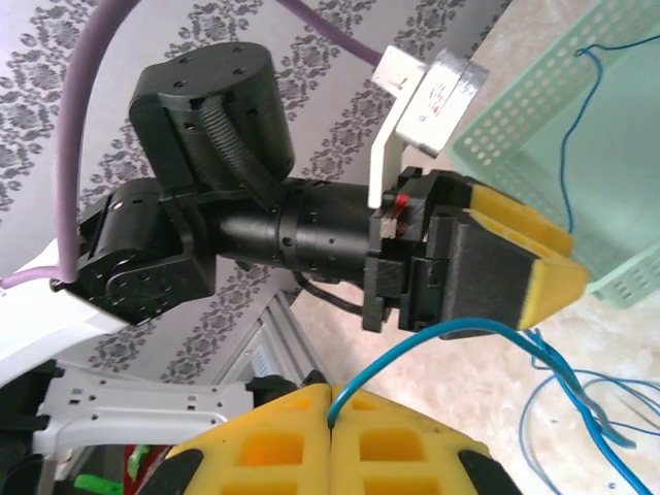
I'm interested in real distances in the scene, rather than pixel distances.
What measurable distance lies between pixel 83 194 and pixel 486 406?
1.944ft

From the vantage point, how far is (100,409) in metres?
0.371

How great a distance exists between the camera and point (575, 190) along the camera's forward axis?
43.8 centimetres

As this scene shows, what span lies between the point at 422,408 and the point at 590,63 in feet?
1.440

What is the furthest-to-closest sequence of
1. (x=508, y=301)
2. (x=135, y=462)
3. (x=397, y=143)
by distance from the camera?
1. (x=135, y=462)
2. (x=397, y=143)
3. (x=508, y=301)

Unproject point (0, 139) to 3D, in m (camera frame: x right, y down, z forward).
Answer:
(-0.420, -0.143, 0.512)

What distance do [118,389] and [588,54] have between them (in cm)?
61.3

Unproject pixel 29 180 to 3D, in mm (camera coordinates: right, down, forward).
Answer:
(-408, -96, 544)

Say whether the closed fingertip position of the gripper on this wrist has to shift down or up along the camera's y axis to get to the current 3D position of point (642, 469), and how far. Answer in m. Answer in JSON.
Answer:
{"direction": "down", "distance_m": 0.132}

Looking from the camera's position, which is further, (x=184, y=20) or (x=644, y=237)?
(x=184, y=20)

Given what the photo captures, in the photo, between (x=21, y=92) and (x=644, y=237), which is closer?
(x=644, y=237)

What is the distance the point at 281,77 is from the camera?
619mm

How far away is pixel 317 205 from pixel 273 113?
51mm

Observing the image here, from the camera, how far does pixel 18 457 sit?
0.333 metres

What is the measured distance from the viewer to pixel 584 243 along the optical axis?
408 millimetres

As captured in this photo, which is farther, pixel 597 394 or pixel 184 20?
pixel 184 20

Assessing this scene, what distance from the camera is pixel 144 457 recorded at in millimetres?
572

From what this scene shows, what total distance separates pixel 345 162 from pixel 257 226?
531 mm

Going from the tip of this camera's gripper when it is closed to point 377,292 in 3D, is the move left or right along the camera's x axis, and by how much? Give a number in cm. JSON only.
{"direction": "right", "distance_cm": 2.2}

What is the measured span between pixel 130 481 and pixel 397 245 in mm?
562

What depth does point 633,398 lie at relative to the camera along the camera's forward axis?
1.084 feet

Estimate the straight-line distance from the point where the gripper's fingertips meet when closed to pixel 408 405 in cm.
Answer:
42.3

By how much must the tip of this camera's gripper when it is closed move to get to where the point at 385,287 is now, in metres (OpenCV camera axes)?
(0.025, -0.019, 0.096)

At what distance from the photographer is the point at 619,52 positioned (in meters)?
0.456

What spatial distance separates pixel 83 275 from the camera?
22.3 centimetres

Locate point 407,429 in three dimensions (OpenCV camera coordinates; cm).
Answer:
(1.4, 3.1, 7.0)

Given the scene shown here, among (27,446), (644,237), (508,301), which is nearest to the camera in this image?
(508,301)
